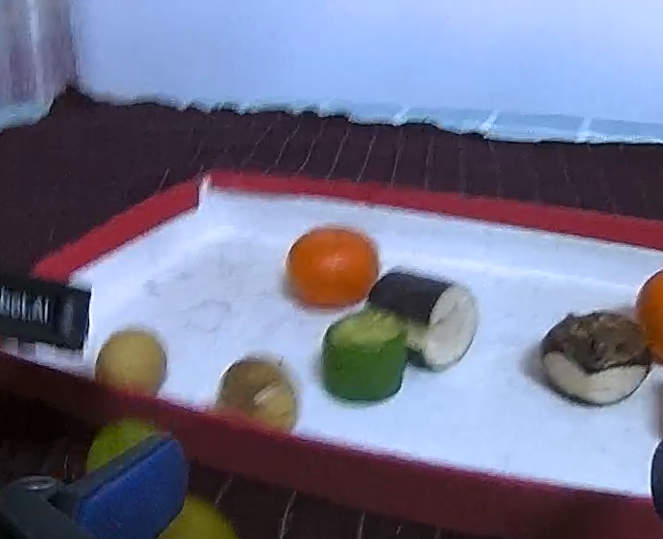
[INFO] the spot at (542,471) depth estimate: 21.9 cm.
[INFO] the spot at (390,225) depth: 37.5 cm.
[INFO] the spot at (20,222) ↔ the spot at (350,419) distance: 32.6 cm.
[INFO] the spot at (622,179) vs the spot at (335,23) farther: The spot at (335,23).
[INFO] deeper of the spot at (108,448) and the spot at (20,222): The spot at (20,222).
[INFO] the spot at (390,225) ↔ the spot at (542,471) distance: 18.4 cm.
[INFO] the spot at (108,448) → the spot at (335,23) length: 89.6 cm.
